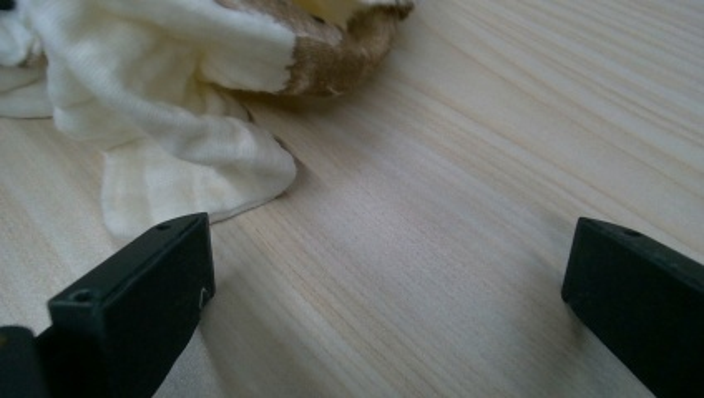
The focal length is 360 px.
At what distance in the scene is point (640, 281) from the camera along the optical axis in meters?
0.065

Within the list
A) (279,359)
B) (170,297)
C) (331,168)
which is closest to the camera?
(170,297)

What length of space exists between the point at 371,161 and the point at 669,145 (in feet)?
0.326

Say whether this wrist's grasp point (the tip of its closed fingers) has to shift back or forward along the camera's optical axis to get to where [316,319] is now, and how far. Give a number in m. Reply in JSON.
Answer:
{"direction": "back", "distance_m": 0.018}

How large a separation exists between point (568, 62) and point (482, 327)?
10.8 centimetres

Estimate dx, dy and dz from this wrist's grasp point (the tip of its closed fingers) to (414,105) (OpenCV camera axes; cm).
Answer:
(1.3, -3.9, 1.5)

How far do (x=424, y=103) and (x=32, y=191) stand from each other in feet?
0.429

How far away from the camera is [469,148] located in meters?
0.118

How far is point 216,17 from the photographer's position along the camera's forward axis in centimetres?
8.6

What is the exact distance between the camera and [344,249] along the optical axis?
0.338ft

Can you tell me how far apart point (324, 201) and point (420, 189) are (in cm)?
3.0

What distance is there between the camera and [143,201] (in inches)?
4.27

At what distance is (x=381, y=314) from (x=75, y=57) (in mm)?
97

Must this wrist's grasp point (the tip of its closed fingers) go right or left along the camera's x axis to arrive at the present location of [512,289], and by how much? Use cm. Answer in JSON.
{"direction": "right", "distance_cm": 3.5}

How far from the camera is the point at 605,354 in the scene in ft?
0.295

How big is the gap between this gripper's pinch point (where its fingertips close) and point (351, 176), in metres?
0.016

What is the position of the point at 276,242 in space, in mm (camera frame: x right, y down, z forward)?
(-22, 13, 104)

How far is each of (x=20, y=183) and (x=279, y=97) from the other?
87 millimetres

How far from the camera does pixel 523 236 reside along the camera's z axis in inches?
4.12

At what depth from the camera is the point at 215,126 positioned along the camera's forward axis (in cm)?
10.1

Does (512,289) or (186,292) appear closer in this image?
(186,292)

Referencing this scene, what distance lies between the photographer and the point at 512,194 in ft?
0.363

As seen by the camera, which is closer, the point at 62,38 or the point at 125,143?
the point at 62,38

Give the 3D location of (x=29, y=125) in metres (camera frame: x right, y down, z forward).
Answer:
(-0.113, -0.026, 0.125)

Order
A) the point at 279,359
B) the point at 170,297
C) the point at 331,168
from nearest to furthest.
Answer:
the point at 170,297, the point at 279,359, the point at 331,168

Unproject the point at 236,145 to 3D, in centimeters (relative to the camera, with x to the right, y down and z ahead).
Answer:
(-3.3, -1.5, 10.2)

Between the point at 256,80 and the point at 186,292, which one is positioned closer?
the point at 186,292
